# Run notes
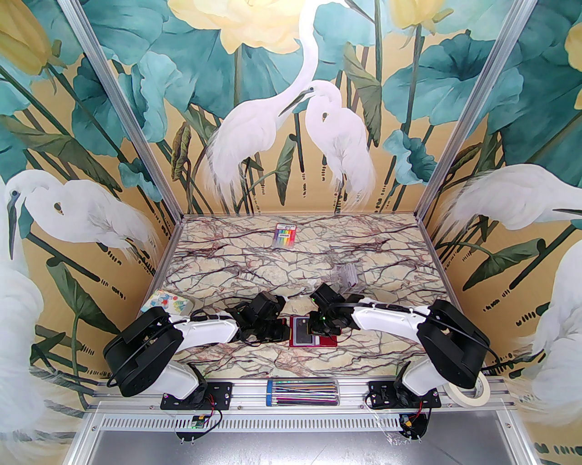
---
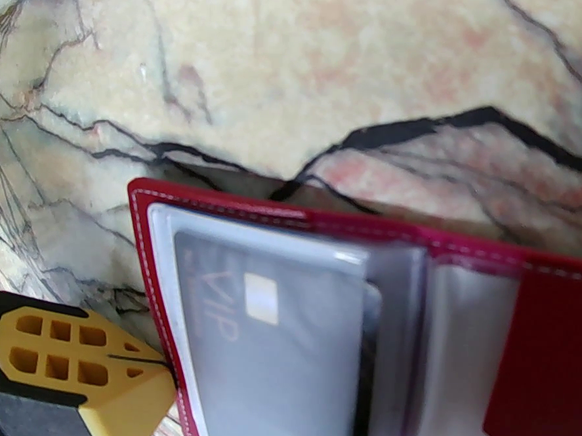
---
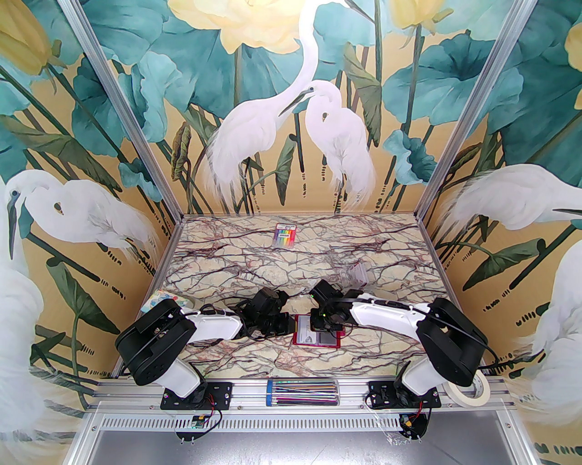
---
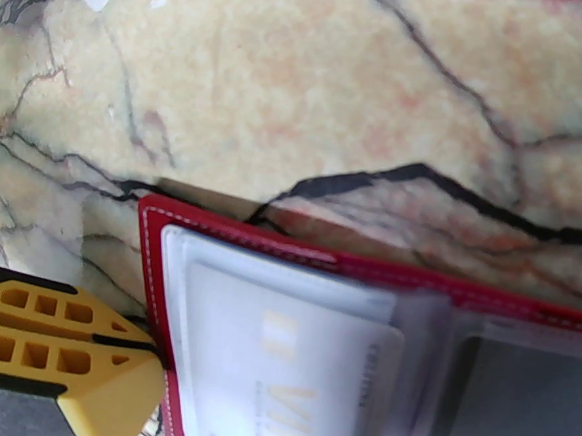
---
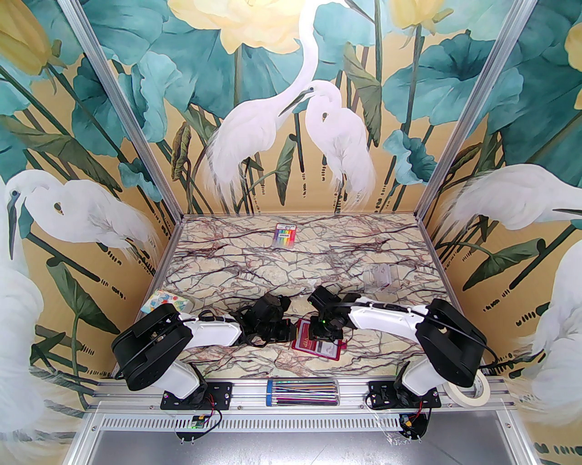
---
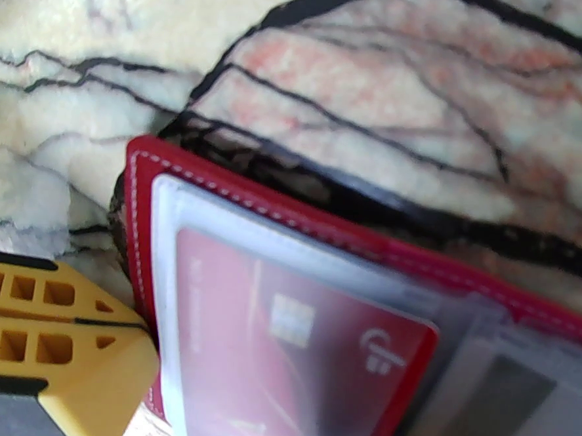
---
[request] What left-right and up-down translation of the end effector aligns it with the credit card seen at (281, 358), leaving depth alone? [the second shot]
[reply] 1.9 cm left / 1.1 cm up
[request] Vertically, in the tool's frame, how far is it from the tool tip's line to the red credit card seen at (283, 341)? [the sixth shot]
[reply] 2.3 cm up
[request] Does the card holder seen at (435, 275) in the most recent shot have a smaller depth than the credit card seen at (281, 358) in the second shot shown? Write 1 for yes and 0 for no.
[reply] 1
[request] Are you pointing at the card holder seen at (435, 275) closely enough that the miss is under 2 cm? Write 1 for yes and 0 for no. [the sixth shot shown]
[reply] 0
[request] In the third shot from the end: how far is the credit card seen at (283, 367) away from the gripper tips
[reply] 2.4 cm
